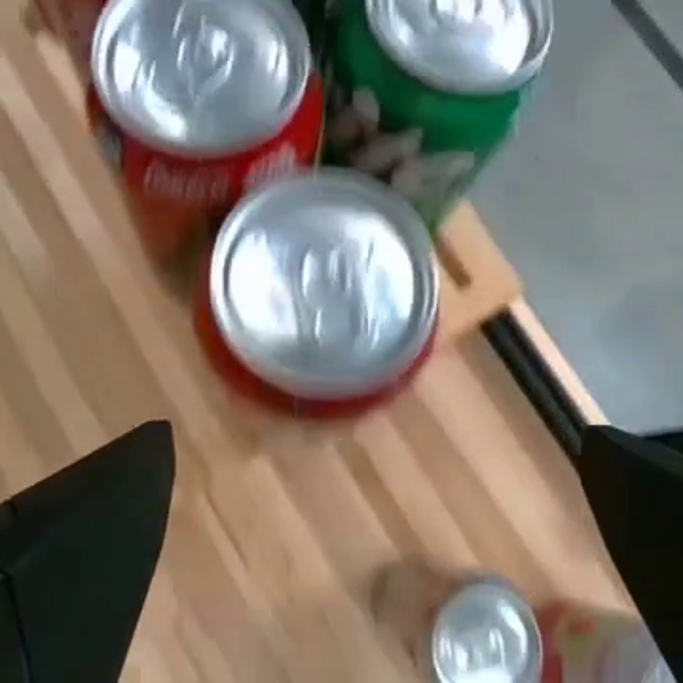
Project the centers of the red-and-white can located at <205, 95> and the silver can located at <319, 266> onto the image's horizontal axis. Which end of the resulting interval, right or left, comes from the silver can located at <319, 266>? right
Is it wrong to say that the silver can located at <319, 266> sits right of the red-and-white can located at <205, 95> from the camera's point of view? no
